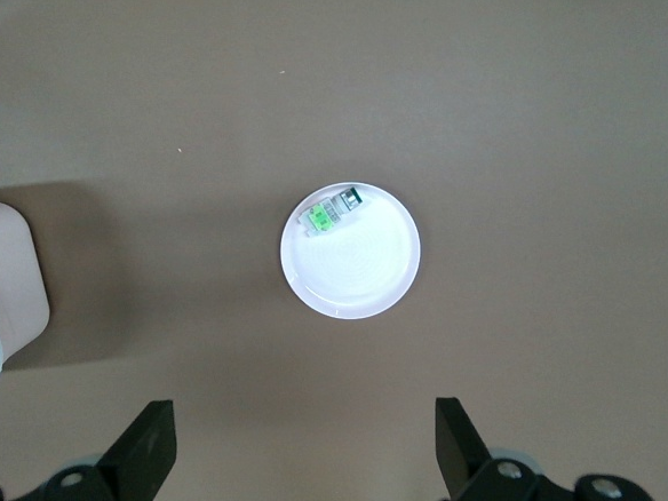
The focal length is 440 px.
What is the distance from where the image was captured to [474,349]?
2.060ft

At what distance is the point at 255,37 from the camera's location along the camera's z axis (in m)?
0.551

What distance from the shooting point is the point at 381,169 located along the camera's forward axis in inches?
22.92

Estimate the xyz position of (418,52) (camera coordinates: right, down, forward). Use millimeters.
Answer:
(106, -250, 553)

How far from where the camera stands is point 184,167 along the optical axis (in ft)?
1.915

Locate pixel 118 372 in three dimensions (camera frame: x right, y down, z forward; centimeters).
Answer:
(-31.3, 17.7, 64.0)

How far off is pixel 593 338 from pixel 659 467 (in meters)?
0.238

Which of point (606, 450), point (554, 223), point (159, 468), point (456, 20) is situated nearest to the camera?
point (159, 468)

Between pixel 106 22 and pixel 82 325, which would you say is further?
pixel 82 325

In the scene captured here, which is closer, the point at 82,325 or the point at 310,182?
the point at 310,182

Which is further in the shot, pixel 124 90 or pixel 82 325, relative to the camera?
pixel 82 325

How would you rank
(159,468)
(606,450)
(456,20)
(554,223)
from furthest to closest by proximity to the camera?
(606,450), (554,223), (456,20), (159,468)

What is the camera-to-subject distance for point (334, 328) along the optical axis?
62.4 cm

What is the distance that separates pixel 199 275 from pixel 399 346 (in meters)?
0.297

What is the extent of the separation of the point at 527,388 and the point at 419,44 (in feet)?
1.636

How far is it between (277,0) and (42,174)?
0.384 metres

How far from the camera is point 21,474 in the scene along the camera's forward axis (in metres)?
0.674

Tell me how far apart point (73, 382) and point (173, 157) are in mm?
364

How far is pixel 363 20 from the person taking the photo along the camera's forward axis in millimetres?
547

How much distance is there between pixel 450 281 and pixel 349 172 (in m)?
0.204

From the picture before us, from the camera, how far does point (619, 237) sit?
0.595m

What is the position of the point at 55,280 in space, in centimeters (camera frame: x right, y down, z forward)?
(-38.9, 4.2, 61.4)

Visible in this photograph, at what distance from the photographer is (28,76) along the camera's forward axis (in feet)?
1.846
